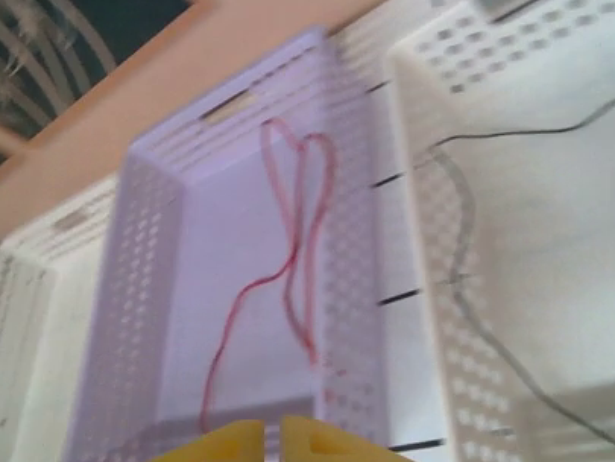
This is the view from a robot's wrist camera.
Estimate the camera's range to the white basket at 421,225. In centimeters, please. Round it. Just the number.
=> 34
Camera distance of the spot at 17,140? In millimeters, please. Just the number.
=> 724
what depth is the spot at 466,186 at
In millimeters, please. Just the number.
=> 408
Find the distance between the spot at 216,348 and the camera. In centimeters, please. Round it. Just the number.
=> 52
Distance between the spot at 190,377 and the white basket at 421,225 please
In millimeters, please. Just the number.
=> 281
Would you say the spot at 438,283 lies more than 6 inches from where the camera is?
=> Yep
